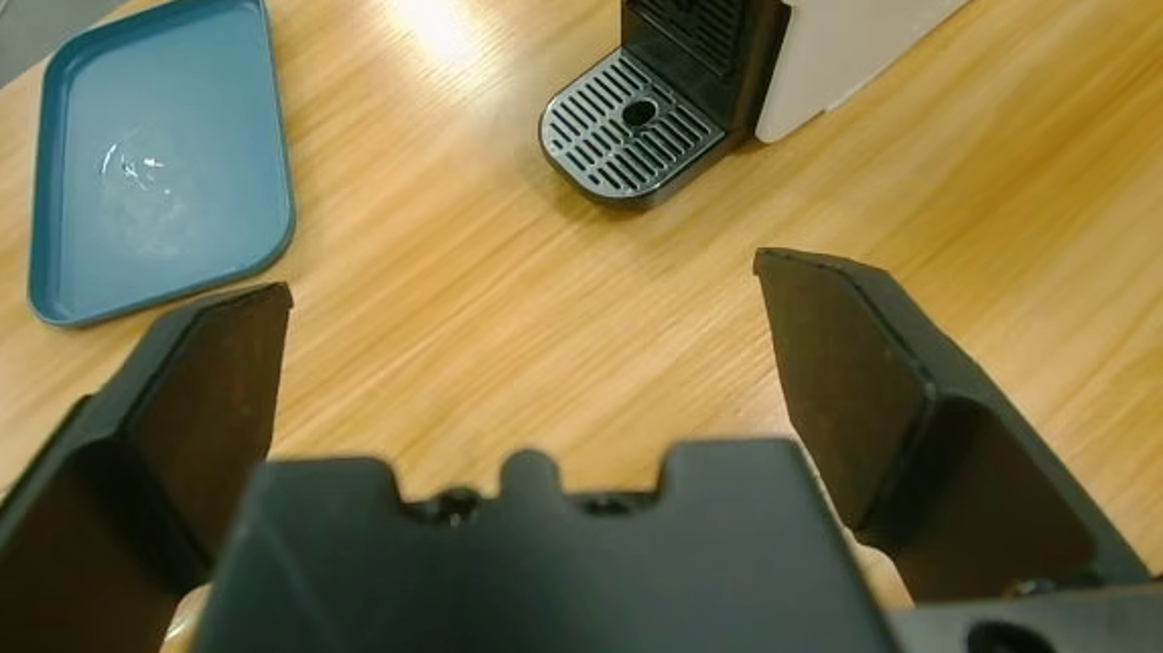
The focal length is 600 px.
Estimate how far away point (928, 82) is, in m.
0.331
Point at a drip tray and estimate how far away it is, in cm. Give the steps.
Location: (620, 132)
Edges: (580, 185), (667, 86)
Apparent span = sqrt((667 - 580)^2 + (185 - 86)^2) = 132 px
Real span ≈ 7.4 cm
Distance from the camera = focal length * real span / apparent span = 600 * 7.4 / 132 = 33.6 cm
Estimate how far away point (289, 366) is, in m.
0.332
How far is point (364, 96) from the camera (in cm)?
39.0
